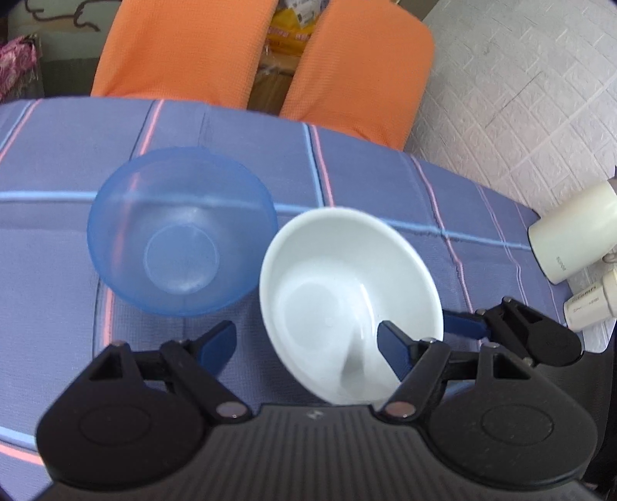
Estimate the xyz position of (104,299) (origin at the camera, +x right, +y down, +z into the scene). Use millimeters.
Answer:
(-121, 25, 128)

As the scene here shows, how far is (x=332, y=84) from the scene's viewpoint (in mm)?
622

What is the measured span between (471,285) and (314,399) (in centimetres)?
21.7

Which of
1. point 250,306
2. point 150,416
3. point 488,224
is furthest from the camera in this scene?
point 488,224

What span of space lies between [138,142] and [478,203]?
43.6 cm

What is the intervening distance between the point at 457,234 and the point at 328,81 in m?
0.522

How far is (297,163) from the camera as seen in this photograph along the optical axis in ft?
0.805

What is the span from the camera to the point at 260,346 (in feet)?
0.522

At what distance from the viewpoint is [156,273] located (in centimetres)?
15.0

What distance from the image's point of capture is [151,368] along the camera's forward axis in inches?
3.13

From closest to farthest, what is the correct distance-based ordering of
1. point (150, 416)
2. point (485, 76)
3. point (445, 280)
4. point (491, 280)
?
point (150, 416) → point (445, 280) → point (491, 280) → point (485, 76)

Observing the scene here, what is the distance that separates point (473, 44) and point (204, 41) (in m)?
0.809

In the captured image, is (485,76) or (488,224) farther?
(485,76)

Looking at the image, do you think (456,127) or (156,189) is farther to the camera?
(456,127)

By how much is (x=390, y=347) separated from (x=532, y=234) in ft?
1.616

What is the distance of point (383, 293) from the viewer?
171mm

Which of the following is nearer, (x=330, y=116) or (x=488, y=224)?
(x=488, y=224)

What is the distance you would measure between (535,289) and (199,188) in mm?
481

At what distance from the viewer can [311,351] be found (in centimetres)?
15.3

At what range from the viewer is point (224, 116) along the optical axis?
23.4 centimetres

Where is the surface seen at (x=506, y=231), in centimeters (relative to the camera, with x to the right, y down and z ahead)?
(30.8, -3.9, 39.6)

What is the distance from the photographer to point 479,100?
663 mm

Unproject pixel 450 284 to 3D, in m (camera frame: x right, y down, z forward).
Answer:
(0.130, 0.028, 0.261)
